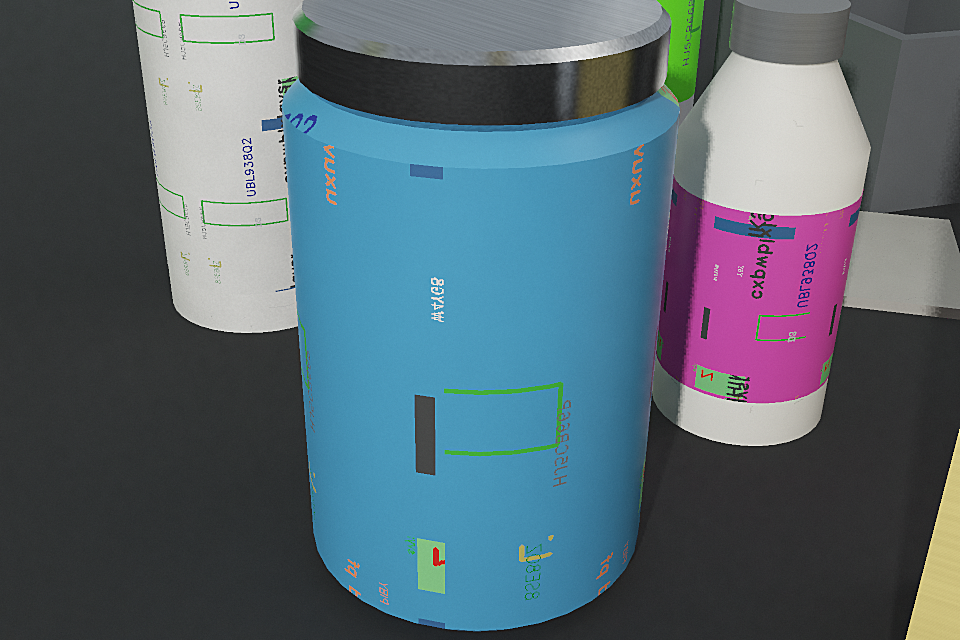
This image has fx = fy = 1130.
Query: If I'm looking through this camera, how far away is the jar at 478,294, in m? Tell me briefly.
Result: I'd estimate 0.218m.
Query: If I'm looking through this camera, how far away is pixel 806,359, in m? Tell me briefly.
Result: I'd estimate 0.325m.
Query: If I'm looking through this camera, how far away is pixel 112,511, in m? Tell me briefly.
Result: I'd estimate 0.305m.
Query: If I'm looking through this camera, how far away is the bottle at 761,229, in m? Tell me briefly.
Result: I'd estimate 0.303m.
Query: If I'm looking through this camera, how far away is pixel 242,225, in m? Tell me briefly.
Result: I'd estimate 0.373m.
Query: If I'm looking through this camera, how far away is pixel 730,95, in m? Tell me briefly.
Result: I'd estimate 0.302m.
